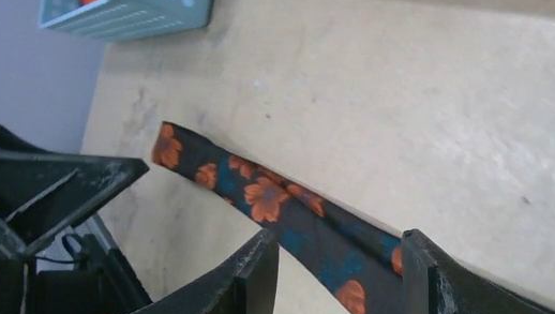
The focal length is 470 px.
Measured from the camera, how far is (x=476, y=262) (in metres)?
0.190

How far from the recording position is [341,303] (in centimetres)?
23.5

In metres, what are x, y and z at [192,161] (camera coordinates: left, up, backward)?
(0.063, -0.004, -0.368)

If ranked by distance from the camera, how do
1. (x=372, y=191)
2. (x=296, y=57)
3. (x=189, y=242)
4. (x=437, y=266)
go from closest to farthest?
1. (x=437, y=266)
2. (x=372, y=191)
3. (x=296, y=57)
4. (x=189, y=242)

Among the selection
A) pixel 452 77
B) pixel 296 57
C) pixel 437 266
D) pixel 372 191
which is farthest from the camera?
pixel 296 57

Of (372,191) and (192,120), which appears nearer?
(372,191)

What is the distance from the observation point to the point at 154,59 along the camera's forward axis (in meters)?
0.528

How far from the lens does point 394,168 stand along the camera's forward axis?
236 millimetres

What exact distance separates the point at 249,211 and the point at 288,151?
4.8 centimetres

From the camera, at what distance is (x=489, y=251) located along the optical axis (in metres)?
0.186

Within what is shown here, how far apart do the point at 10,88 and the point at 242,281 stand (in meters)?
0.691

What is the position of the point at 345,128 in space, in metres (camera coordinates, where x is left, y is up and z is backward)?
(-0.040, 0.017, -0.272)

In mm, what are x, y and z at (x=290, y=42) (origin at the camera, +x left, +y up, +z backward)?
(-10, 79, -329)

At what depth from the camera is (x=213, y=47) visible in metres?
0.422

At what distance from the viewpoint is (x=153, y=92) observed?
0.519 m

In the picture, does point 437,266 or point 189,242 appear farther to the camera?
point 189,242

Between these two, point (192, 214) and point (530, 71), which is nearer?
point (530, 71)

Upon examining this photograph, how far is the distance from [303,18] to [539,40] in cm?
17.1

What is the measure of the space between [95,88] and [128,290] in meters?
0.328

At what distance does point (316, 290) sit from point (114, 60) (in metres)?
0.482

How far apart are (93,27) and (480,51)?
0.443 metres

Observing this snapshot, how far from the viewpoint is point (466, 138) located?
204 mm

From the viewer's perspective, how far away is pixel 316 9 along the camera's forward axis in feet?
1.022
